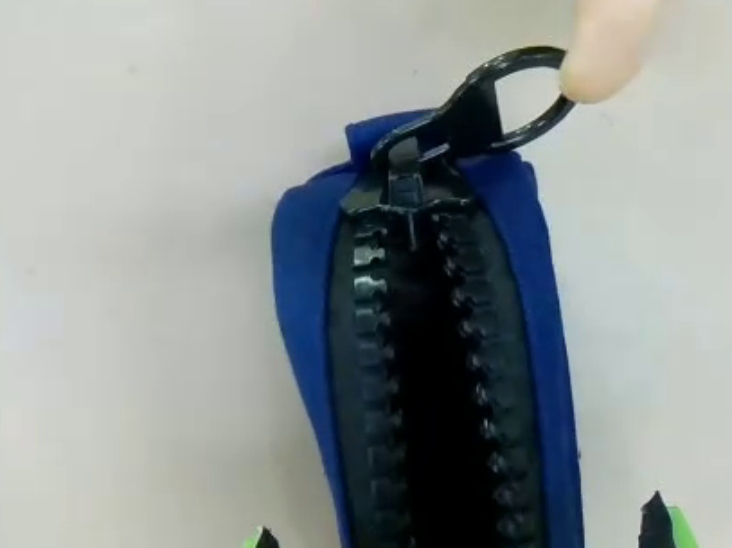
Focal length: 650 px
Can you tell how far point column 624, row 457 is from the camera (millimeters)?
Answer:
241 mm
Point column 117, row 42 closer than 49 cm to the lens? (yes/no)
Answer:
Yes
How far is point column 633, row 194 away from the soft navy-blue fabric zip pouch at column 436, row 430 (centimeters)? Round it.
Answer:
14 cm
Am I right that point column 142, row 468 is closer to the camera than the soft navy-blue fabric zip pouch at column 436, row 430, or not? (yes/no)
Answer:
No
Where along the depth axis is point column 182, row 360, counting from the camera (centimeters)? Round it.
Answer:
26 cm
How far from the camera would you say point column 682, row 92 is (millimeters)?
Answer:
236 mm
